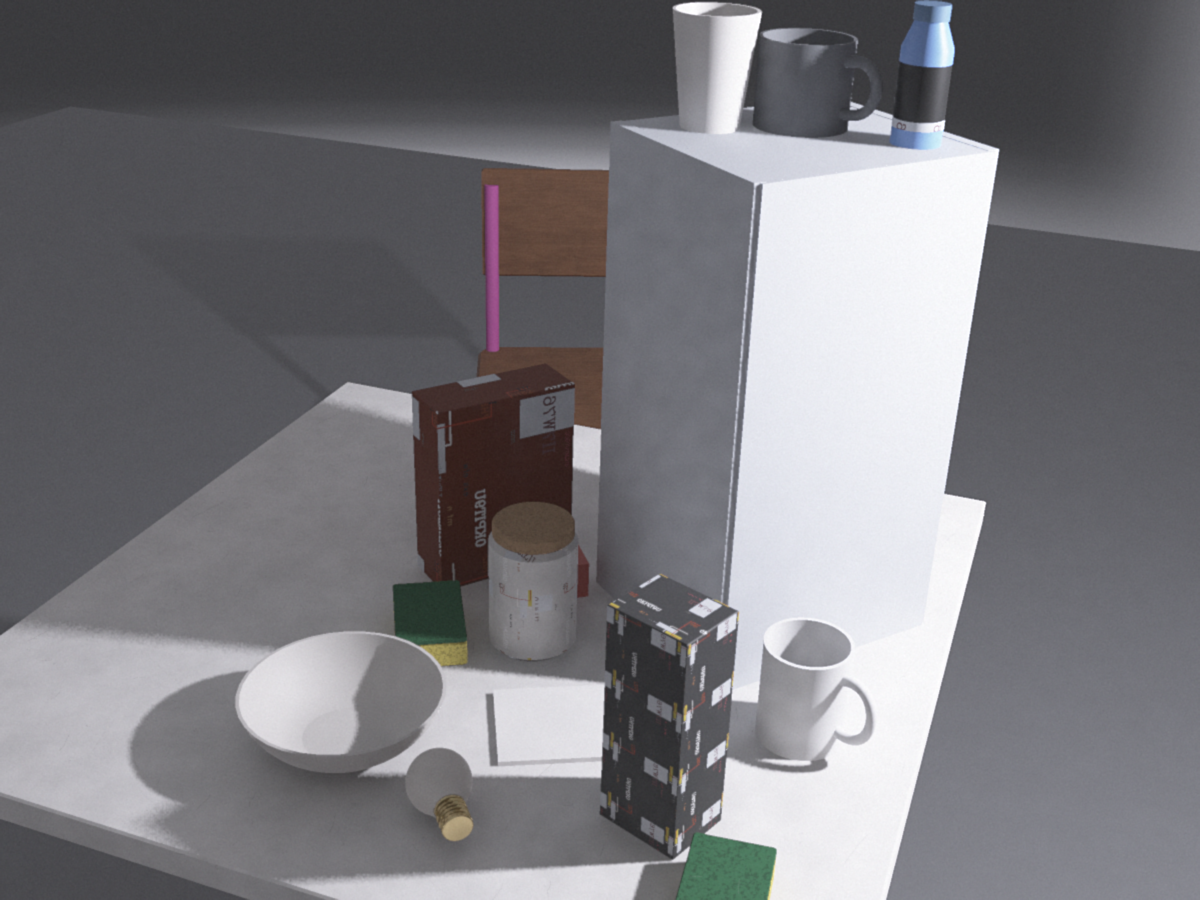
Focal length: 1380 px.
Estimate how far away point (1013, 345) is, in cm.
429.7
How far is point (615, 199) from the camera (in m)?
1.252
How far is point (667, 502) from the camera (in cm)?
128.2
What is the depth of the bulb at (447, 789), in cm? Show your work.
True size ≈ 4.8 cm
Edge pixels: (425, 812), (469, 769)
Size in the image = √((469 − 425)² + (812 − 769)²) = 62 px
Depth = focal length × true size / size in the image = 1380 × 4.8 / 62 = 106.8 cm
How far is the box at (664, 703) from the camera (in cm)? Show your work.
True size ≈ 21.7 cm
Edge pixels: (653, 847), (675, 581)
Size in the image = √((675 − 653)² + (847 − 581)²) = 267 px
Depth = focal length × true size / size in the image = 1380 × 21.7 / 267 = 112.2 cm
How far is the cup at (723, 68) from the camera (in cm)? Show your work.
True size ≈ 6.4 cm
Edge pixels: (676, 68), (750, 68)
Size in the image = 750 − 676 = 74 px
Depth = focal length × true size / size in the image = 1380 × 6.4 / 74 = 119.4 cm
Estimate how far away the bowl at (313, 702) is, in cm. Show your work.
True size ≈ 17.5 cm
Edge pixels: (236, 702), (442, 702)
Size in the image = 442 − 236 = 206 px
Depth = focal length × true size / size in the image = 1380 × 17.5 / 206 = 117.2 cm
